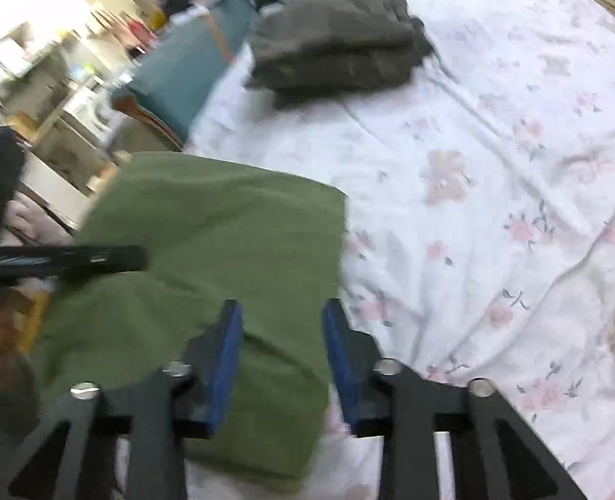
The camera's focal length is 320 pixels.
Q: Assess if point <70, 141> is at a larger distance from the camera than point <406, 217>. Write 1 for yes and 0 for no.
A: 1
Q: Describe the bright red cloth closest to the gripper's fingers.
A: The cloth closest to the gripper's fingers is green, not red, and looks plain.
Q: How much further from the camera does point <32, 181> appear to be than the point at <193, 62>?
A: Point <32, 181> is farther from the camera than the point at <193, 62> by 95.2 centimetres.
Q: Which has the larger depth value, point <56, 153> or point <258, 87>?
A: Between point <56, 153> and point <258, 87>, the more distant from the lens is point <56, 153>.
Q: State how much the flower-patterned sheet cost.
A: Can't tell from the photo.
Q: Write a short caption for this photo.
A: A robot gripper hovers near a green cloth at the edge of a bed-like surface covered in a floral sheet.
